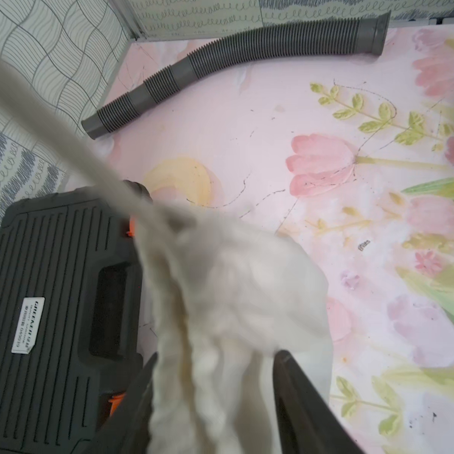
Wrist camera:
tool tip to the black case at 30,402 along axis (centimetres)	13
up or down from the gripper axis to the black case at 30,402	down
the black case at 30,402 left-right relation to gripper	left
